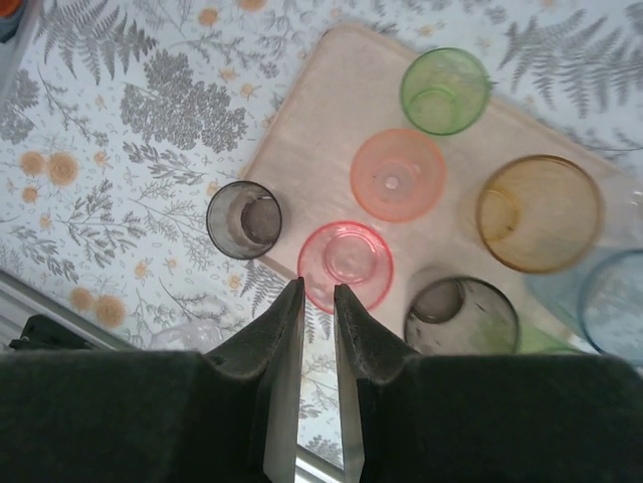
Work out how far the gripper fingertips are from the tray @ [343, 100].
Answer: roughly 32.3 cm
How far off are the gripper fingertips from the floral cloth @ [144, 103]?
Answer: 41.1 cm in a straight line.
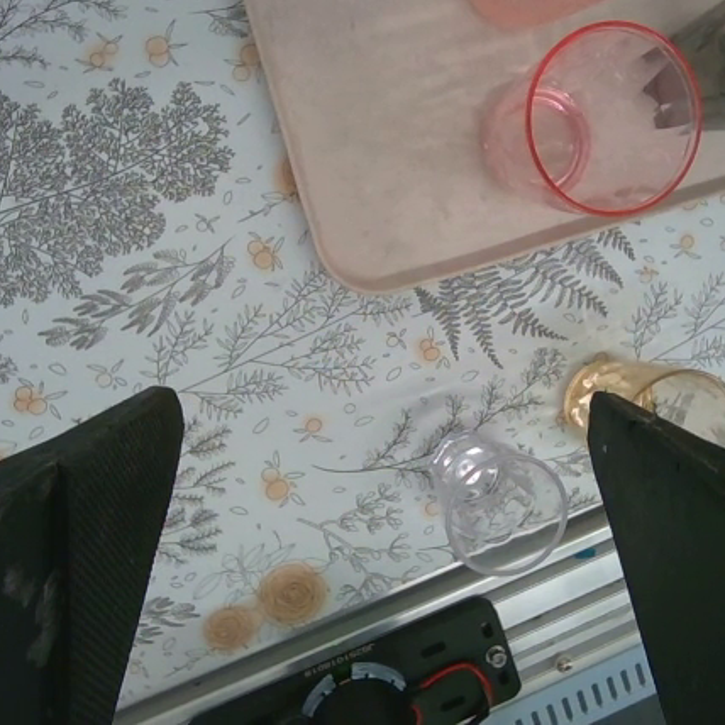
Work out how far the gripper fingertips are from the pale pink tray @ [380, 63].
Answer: roughly 25.9 cm
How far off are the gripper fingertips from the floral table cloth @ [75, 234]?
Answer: 25.8 cm in a straight line.
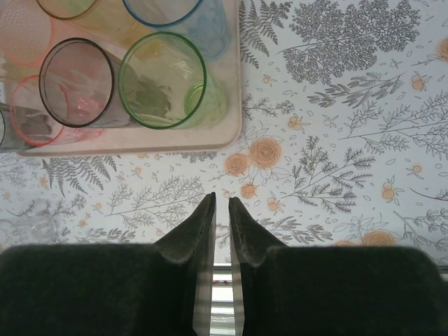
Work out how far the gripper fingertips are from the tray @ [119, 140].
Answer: roughly 30.4 cm
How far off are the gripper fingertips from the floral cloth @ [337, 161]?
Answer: 24.0 cm in a straight line.
